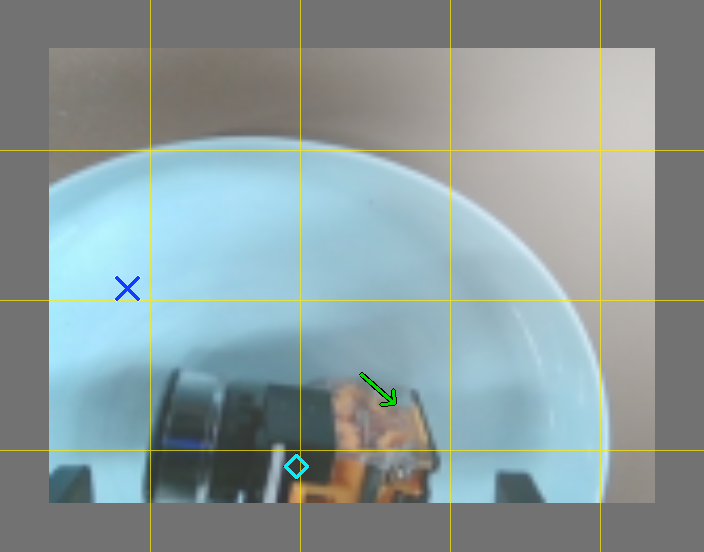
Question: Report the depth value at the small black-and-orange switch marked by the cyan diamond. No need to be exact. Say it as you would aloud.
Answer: sixteen centimetres

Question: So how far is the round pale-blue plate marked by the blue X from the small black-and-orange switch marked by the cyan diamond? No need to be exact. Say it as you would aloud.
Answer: six centimetres

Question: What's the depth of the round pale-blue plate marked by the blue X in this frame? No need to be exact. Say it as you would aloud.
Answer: eighteen centimetres

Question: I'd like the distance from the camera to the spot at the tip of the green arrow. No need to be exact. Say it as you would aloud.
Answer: eighteen centimetres

